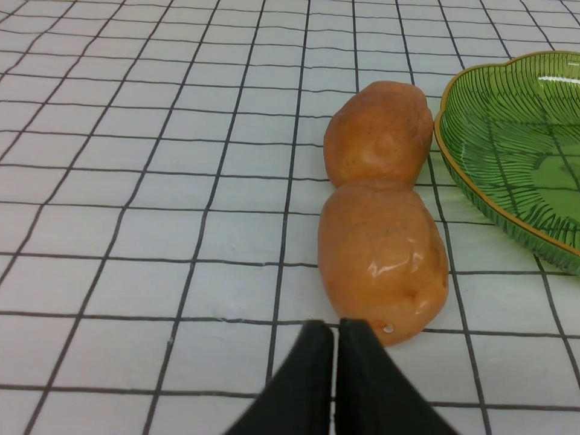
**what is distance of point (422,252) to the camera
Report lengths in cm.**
Around 24 centimeters.

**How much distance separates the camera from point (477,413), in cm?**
Depth: 24 centimeters.

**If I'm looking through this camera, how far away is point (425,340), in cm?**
I'd estimate 27 centimeters.

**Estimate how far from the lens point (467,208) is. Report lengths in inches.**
Approximately 13 inches.

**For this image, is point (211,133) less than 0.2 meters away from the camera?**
Nope.

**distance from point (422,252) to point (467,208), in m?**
About 0.12 meters.

